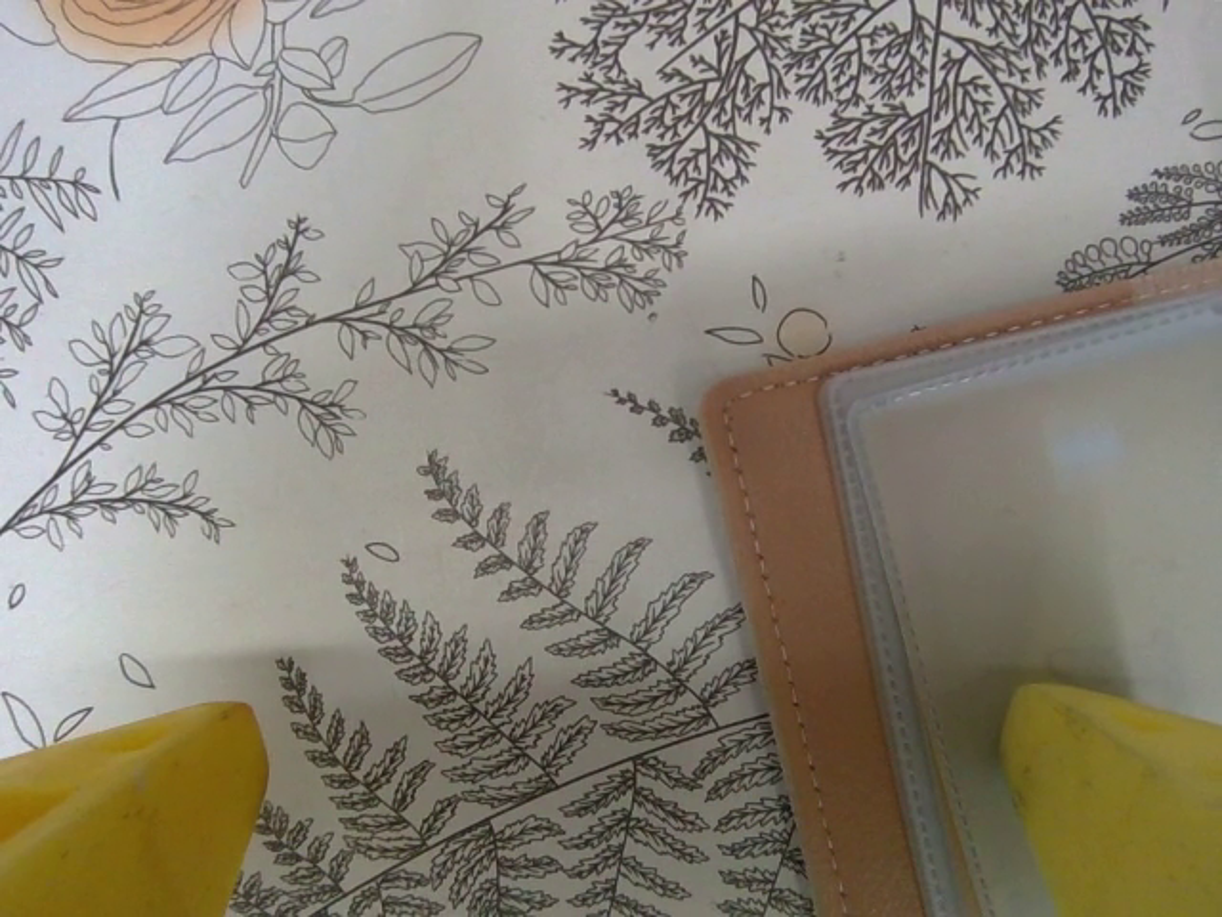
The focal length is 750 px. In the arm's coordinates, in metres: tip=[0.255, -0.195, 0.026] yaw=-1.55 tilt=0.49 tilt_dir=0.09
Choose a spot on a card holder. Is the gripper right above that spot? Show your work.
Card holder: pixel (888, 851)
Spot straight below the gripper: (634, 702)
Offset right in the picture ~ 0.035 m
Offset up in the picture ~ -0.019 m
Picture right, in the arm's axes = (cos(yaw), sin(yaw)) = (cos(-1.55), sin(-1.55)) = (0.021, -1.000)
Picture up, in the arm's axes = (-sin(yaw), cos(yaw)) = (1.000, 0.021)
Move = offset right * picture right + offset up * picture up = 0.035 * (0.021, -1.000) + (-0.019) * (1.000, 0.021) = (-0.018, -0.035) m
Target = tip + move = (0.255, -0.195) + (-0.018, -0.035) = (0.237, -0.230) m
Distance to move = sqrt((-0.018)**2 + (-0.035)**2) = 0.039 m
Lined up (within 0.02 m)? 0.039 >= 0.02, so no
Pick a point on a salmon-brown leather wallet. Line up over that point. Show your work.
Salmon-brown leather wallet: pixel (766, 438)
Spot straight below the gripper: (634, 702)
Offset right in the picture ~ 0.019 m
Offset up in the picture ~ 0.038 m
Picture right, in the arm's axes = (cos(yaw), sin(yaw)) = (cos(-1.55), sin(-1.55)) = (0.021, -1.000)
Picture up, in the arm's axes = (-sin(yaw), cos(yaw)) = (1.000, 0.021)
Move = offset right * picture right + offset up * picture up = 0.019 * (0.021, -1.000) + 0.038 * (1.000, 0.021) = (0.038, -0.018) m
Target = tip + move = (0.255, -0.195) + (0.038, -0.018) = (0.293, -0.213) m
Distance to move = sqrt(0.038**2 + (-0.018)**2) = 0.042 m
Lined up before moving (within 0.02 m)? 0.042 >= 0.02, so no
